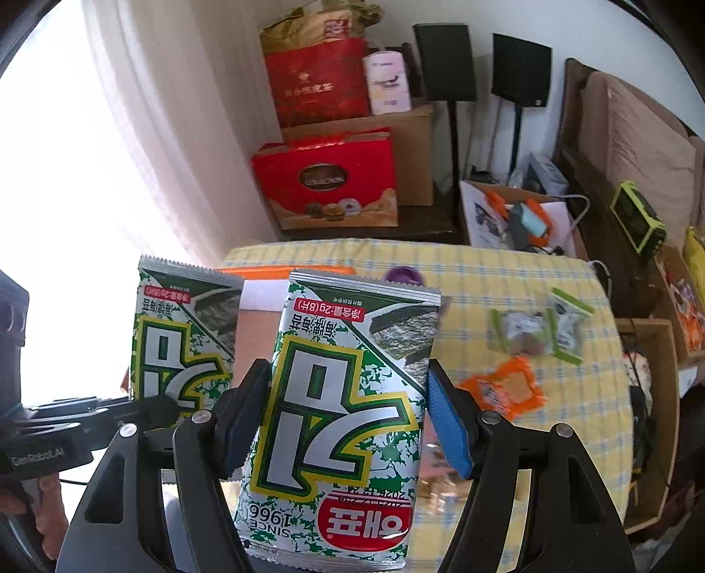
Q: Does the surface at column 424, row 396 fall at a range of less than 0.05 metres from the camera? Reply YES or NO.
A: NO
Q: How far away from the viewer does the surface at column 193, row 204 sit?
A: 0.366 metres
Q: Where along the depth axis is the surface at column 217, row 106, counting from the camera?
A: 0.354 metres
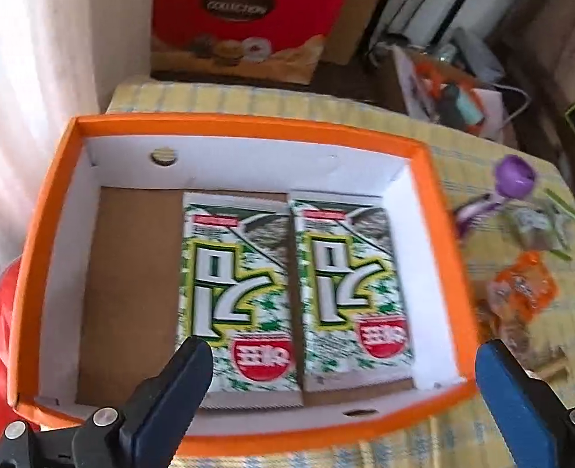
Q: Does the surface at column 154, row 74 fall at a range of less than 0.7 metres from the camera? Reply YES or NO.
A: YES
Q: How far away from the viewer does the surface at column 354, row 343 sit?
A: 0.222 metres
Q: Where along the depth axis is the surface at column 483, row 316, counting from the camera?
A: 0.254 metres
